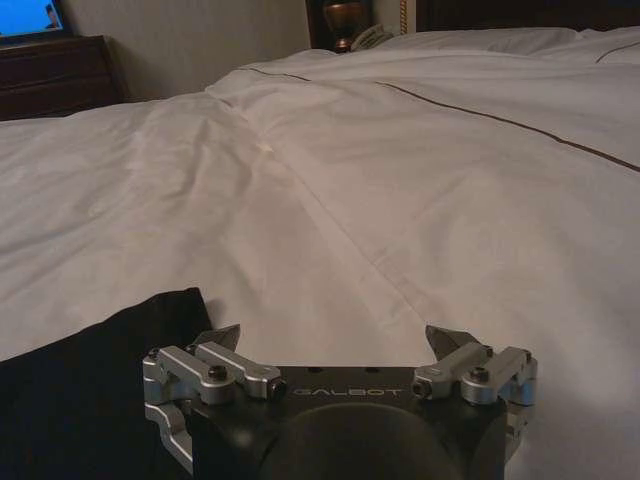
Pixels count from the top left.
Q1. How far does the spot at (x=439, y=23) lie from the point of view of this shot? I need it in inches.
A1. 68.0

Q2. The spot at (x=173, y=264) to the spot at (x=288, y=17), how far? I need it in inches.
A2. 135.0

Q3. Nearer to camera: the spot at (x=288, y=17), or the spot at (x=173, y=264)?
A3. spot at (x=173, y=264)

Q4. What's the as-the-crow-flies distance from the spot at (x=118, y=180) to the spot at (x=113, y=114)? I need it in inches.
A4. 27.0

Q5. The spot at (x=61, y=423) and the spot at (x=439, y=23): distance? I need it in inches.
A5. 77.8

